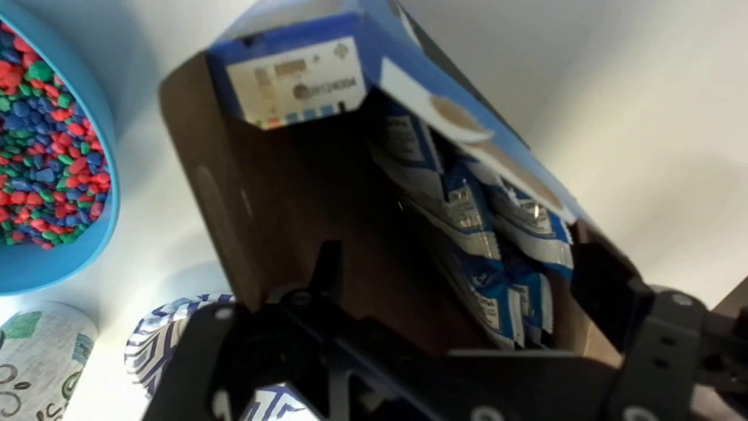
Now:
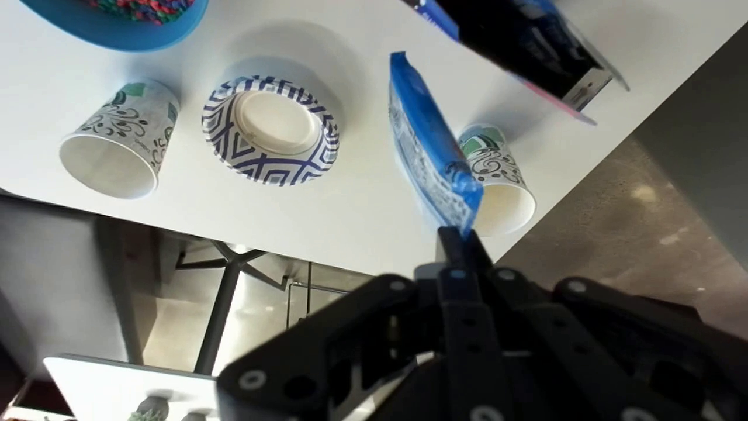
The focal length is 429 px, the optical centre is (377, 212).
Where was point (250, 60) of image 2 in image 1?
[194, 269]
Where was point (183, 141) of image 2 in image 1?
[105, 372]
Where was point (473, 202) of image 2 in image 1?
moved
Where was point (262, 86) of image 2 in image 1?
hidden
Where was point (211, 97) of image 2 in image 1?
[138, 329]
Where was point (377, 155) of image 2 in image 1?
hidden
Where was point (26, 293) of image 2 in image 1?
out of view
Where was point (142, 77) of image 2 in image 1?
[41, 301]
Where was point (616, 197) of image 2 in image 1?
hidden
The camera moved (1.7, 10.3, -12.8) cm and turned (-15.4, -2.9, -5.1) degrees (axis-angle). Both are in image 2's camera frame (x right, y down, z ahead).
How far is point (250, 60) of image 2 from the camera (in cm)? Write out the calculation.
Match in image 1: (194, 269)
Lens distortion: small
Without the rotation = (194, 269) rotated by (15.4, 2.9, 5.1) degrees = (219, 138)
Parallax in y = 138 − 60 = 78 px
Pixels from centre = 138 − 212 = -74 px
Depth = (focal length × move down − pixels from centre × move ahead) / parallax = (429 × 10.3 − (-74) × (-12.8)) / 78 = (4418.7 − 947.2) / 78 = 3471.5 / 78 = 44.5 cm
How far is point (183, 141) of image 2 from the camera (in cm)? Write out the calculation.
Match in image 1: (105, 372)
Lens distortion: small
Without the rotation = (105, 372) rotated by (15.4, 2.9, 5.1) degrees = (140, 226)
Parallax in y = 226 − 141 = 85 px
Pixels from centre = 226 − 212 = 14 px
Depth = (focal length × move down − pixels from centre × move ahead) / parallax = (429 × 10.3 − 14 × (-12.8)) / 85 = (4418.7 − (-179.2)) / 85 = 4597.9 / 85 = 54.1 cm
